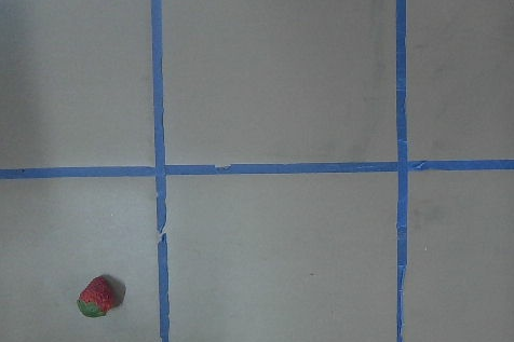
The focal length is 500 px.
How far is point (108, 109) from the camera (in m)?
0.498
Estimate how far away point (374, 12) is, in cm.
49.6
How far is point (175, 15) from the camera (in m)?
0.493
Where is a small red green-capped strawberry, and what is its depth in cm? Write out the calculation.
Location: (97, 298)
Endpoints: (87, 288), (107, 311)
Size in pixels = sqrt((107 - 87)^2 + (311 - 288)^2) = 30 px
Actual size ≈ 3.0 cm
Depth = focal length * actual size / size in pixels = 500 * 3.0 / 30 = 50.0 cm
